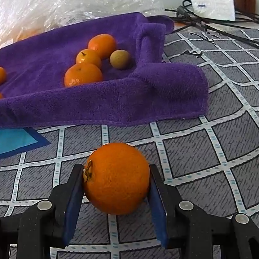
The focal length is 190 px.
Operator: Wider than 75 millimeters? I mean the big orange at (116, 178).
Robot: no
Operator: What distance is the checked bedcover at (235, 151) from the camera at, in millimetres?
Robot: 120 millimeters
